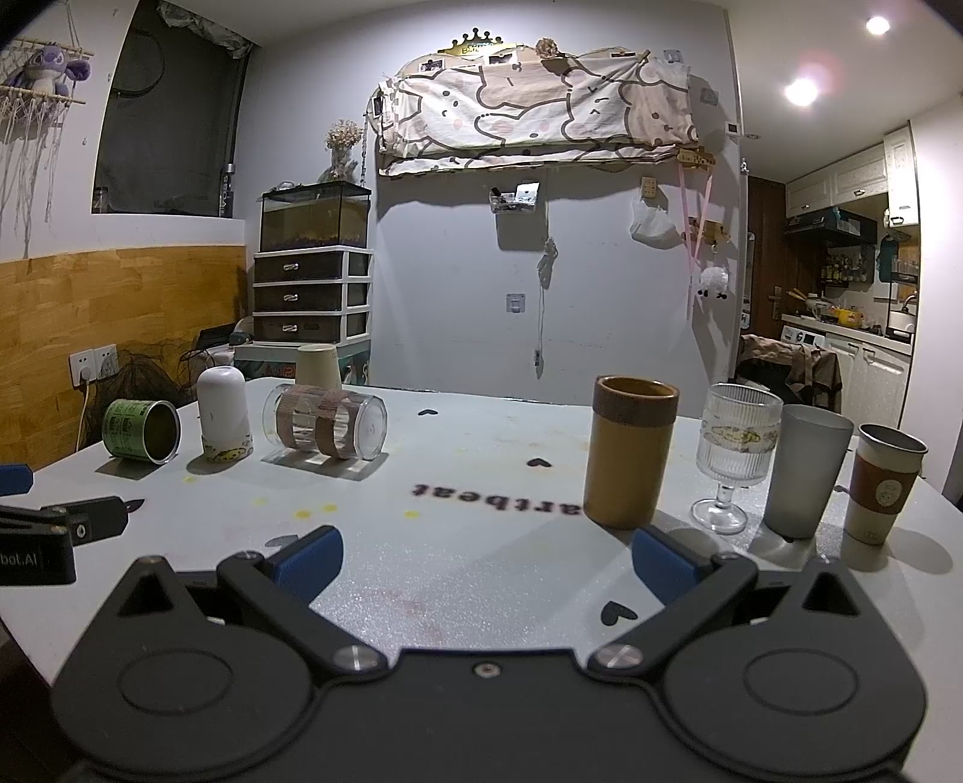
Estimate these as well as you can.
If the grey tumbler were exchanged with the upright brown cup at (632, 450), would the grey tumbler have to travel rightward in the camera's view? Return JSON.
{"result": "no"}
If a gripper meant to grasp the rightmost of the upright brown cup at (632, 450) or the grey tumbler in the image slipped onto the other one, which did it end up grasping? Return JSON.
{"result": "the upright brown cup"}
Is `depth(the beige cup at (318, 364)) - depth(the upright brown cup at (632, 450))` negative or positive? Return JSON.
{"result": "positive"}
